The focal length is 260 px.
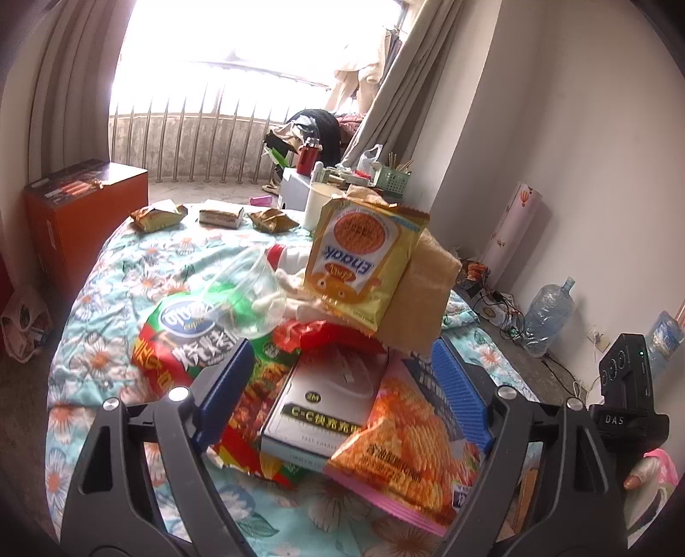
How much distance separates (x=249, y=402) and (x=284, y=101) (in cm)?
240.3

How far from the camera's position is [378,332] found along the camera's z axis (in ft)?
0.680

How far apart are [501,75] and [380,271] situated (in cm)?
168.6

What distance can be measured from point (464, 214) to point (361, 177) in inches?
31.06

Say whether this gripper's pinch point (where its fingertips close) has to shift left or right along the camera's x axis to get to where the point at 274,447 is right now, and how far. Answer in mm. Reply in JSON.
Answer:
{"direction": "left", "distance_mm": 43}

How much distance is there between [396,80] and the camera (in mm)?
1191

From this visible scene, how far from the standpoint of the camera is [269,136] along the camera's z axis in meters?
1.640

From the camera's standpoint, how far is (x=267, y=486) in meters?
0.144

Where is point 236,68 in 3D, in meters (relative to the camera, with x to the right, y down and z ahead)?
(-0.873, -1.642, 1.511)

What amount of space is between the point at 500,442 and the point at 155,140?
245.6 cm

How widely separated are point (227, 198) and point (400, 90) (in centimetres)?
142.5

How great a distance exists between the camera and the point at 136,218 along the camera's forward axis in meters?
0.336

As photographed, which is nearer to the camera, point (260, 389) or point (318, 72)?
point (260, 389)

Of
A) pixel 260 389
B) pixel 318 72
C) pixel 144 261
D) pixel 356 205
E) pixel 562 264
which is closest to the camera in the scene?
pixel 260 389

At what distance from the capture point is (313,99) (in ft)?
6.630

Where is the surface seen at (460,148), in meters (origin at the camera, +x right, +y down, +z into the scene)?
(0.634, -0.679, 1.232)

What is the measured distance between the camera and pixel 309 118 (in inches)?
57.95

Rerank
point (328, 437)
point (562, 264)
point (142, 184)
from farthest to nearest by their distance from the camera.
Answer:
1. point (562, 264)
2. point (142, 184)
3. point (328, 437)

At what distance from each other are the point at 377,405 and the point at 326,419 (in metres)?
0.036

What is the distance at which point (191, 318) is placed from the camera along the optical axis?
0.205 metres

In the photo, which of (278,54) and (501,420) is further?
(278,54)

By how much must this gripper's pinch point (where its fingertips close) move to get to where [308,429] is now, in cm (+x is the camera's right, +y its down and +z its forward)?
(-2.3, 6.5, 1.6)

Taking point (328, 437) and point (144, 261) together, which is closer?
point (328, 437)

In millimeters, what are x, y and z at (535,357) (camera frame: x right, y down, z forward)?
(1148, 510, 1217)

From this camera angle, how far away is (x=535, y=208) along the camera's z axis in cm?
126.4

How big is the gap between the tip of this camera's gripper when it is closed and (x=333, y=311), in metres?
0.074

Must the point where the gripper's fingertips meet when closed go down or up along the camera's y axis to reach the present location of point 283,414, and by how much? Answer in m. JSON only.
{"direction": "down", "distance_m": 0.058}
